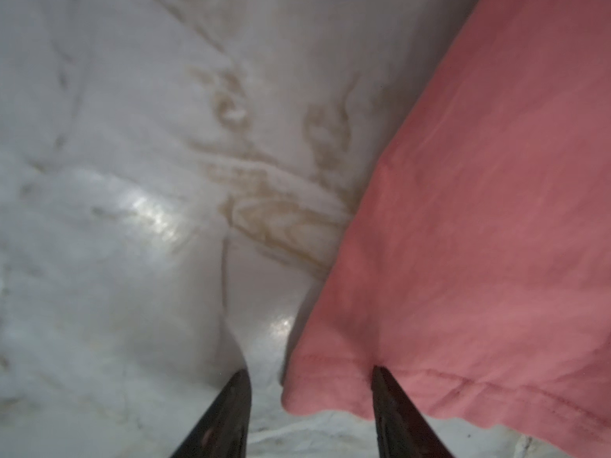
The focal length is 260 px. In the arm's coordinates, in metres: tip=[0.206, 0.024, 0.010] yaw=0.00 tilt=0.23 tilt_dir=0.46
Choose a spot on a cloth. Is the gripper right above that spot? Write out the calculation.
Cloth: pixel (509, 281)
Spot straight below the gripper: (306, 379)
Offset right in the picture ≈ 0.069 m
Offset up in the picture ≈ 0.035 m
Picture right, in the arm's axes = (cos(yaw), sin(yaw)) = (cos(0.00), sin(0.00)) = (1.000, 0.000)
Picture up, in the arm's axes = (-sin(yaw), cos(yaw)) = (0.000, 1.000)
Move = offset right × picture right + offset up × picture up = 0.069 × (1.000, 0.000) + 0.035 × (0.000, 1.000) = (0.069, 0.035) m
Target = tip + move = (0.206, 0.024) + (0.069, 0.035) = (0.275, 0.059) m
Length of the move = √(0.069² + 0.035²) = 0.077 m
Lined up (within 0.02 m)? 0.077 ≥ 0.02, so no
